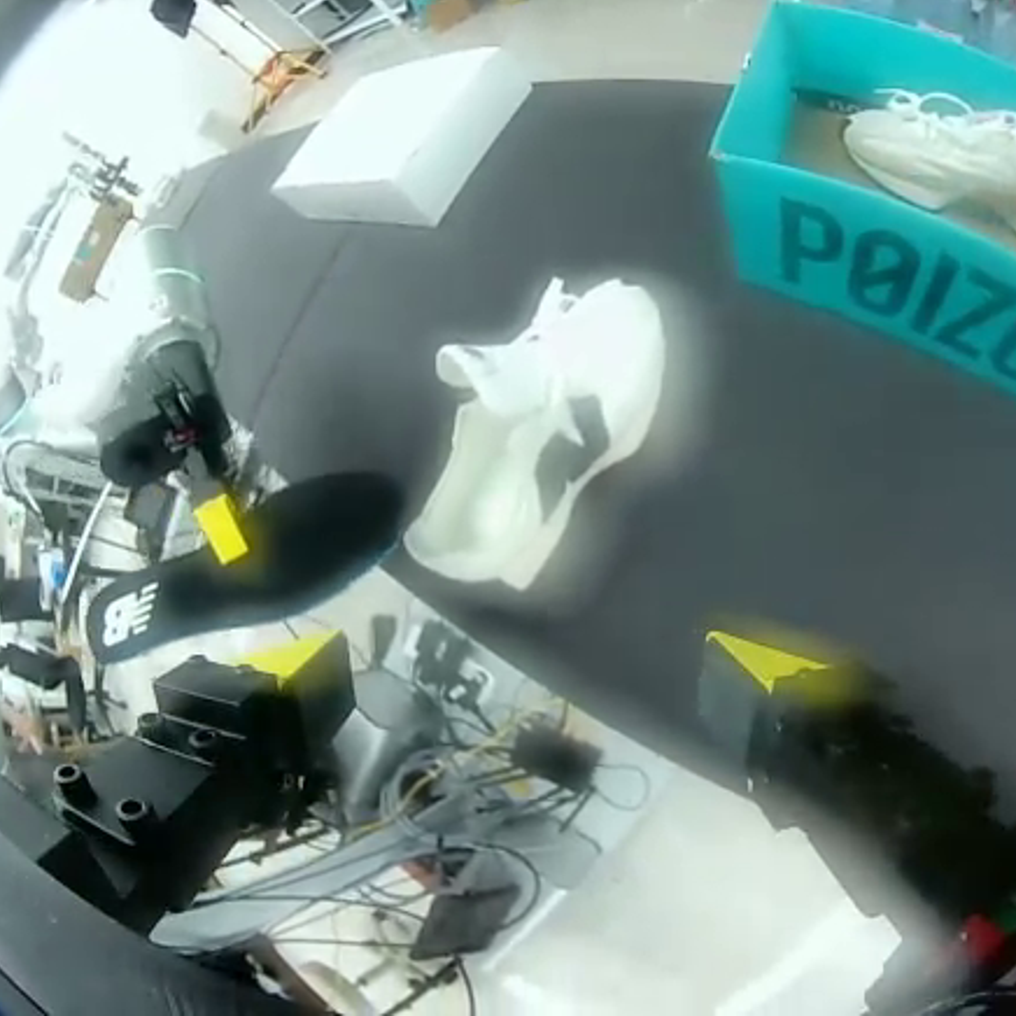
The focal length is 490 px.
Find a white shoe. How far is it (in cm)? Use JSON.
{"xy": [560, 408], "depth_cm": 36.1}
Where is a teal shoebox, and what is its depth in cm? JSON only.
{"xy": [793, 213], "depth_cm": 27.6}
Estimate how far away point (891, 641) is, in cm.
28.7
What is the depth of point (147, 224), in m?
1.687
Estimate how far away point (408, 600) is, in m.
1.386
